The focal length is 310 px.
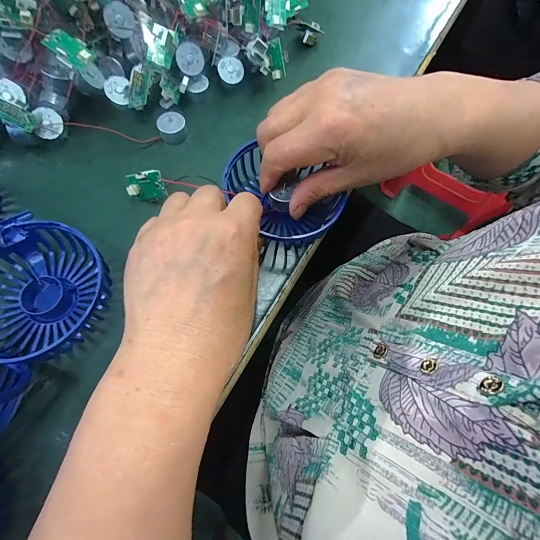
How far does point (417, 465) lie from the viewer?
0.585 feet

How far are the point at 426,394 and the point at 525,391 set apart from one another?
6.1 centimetres

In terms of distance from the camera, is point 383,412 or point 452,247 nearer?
point 383,412

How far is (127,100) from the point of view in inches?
10.60

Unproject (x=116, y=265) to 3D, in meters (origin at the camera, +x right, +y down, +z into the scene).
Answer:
(-0.115, -0.003, 0.230)

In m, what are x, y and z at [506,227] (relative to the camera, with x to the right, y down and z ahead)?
(0.183, -0.033, 0.237)

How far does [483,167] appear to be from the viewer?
27.3 cm

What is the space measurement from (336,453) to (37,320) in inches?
9.03

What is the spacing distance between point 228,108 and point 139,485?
0.294 metres

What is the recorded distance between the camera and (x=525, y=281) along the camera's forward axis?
19.8 cm

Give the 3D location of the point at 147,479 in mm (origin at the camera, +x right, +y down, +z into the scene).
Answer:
(-51, 88, 129)

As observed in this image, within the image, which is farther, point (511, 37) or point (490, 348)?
point (511, 37)

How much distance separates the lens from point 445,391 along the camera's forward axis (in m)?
0.194

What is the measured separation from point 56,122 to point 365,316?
1.039 ft

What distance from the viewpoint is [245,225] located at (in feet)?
0.557

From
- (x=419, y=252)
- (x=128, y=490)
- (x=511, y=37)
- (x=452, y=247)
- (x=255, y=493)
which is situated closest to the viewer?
(x=128, y=490)

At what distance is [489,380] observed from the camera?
0.580 feet

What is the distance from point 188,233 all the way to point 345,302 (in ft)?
0.754

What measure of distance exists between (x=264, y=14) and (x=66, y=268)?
0.291 m

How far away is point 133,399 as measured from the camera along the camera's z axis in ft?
0.450

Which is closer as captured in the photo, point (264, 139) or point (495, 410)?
point (495, 410)

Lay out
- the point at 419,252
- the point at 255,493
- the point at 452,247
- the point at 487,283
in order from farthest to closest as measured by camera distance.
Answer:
the point at 255,493 → the point at 419,252 → the point at 452,247 → the point at 487,283

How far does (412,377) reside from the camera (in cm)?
22.0
